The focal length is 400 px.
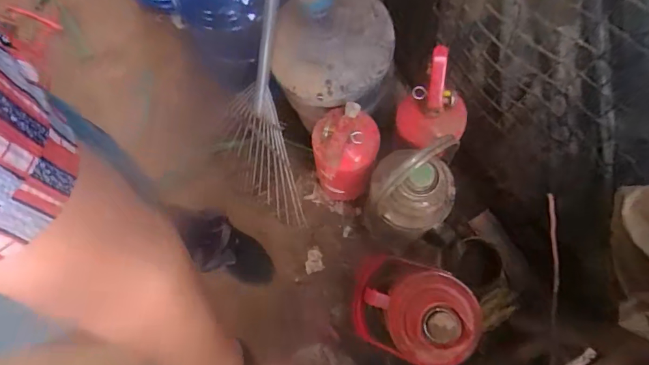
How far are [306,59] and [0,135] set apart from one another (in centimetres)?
62.5

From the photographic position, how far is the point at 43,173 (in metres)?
0.17

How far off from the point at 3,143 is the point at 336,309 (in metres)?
0.90

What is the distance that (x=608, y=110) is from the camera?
667mm

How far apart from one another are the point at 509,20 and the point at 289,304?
76.9 cm

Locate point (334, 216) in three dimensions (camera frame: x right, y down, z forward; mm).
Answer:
(26, 89, 1043)

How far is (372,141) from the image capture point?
2.484 ft

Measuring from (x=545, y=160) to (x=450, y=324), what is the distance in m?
0.43

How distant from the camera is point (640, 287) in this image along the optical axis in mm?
572

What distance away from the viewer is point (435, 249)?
0.94 m

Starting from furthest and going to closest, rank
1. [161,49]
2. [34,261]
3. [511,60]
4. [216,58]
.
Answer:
[161,49] → [216,58] → [511,60] → [34,261]

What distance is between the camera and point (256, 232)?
1039mm

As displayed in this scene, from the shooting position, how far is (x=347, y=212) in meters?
1.04

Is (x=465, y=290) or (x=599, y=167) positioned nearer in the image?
(x=465, y=290)

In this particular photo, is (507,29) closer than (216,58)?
Yes

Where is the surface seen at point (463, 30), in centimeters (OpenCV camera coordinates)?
(27.0, -29.4, 77.8)

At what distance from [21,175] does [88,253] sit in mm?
105

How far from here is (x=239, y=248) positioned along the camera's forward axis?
3.206 feet

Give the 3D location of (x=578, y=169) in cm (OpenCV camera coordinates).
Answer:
(48.6, -2.4, 76.6)

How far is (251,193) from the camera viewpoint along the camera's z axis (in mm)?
1035

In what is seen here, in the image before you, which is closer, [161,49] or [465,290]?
[465,290]

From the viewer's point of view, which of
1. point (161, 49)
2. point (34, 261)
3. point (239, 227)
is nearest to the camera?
point (34, 261)

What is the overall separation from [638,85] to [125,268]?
0.74 meters
